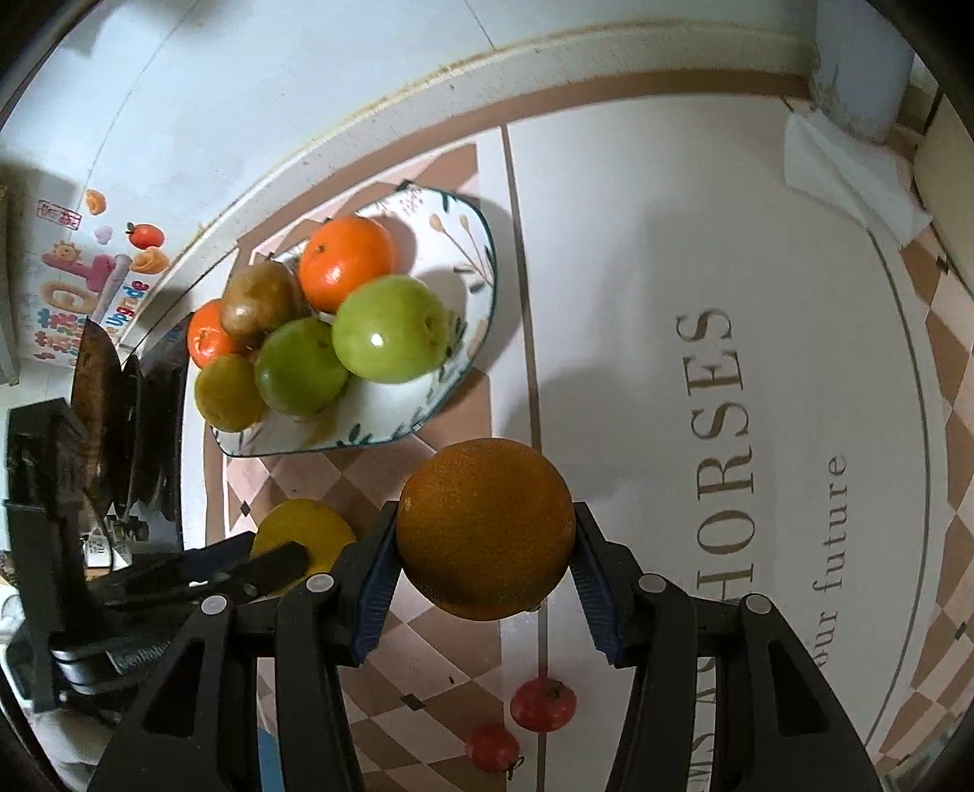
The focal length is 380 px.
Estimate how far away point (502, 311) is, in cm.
19.6
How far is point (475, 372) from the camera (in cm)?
19.7
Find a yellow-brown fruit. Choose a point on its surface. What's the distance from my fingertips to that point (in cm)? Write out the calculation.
Where the fingertips would meet: pixel (487, 518), depth ≈ 12.9 cm
Yellow-brown fruit: pixel (485, 521), depth ≈ 9.2 cm
Forward = object depth − fingertip depth = 9.2 − 12.9 = -3.7 cm
Right of the fingertips ≈ -0.1 cm
Down from the fingertips ≈ -1.0 cm
Distance = √(forward² + right² + down²) = √((-3.7)² + (-0.1)² + (-1.0)²) = 3.8 cm
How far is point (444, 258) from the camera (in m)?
0.204
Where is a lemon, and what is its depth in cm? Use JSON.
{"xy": [302, 521], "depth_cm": 18.1}
